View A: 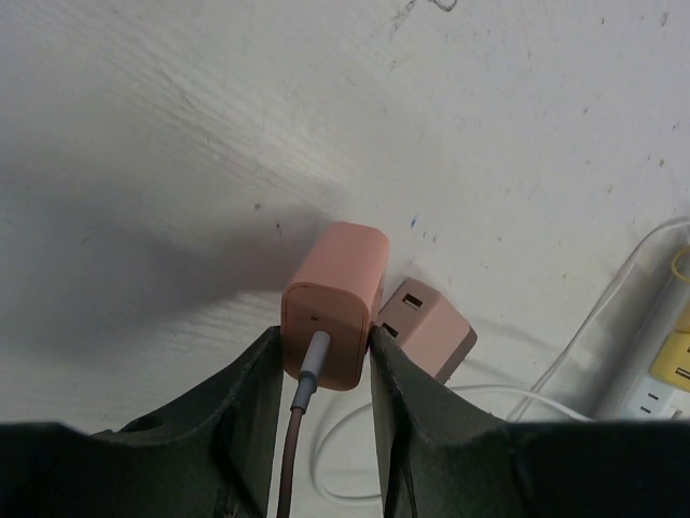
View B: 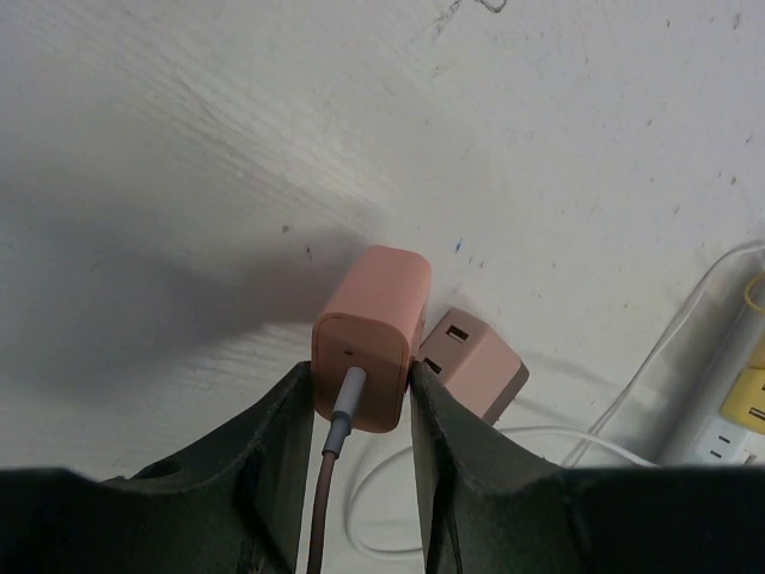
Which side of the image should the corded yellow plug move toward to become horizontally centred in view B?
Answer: Left.
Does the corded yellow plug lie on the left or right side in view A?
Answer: Right.
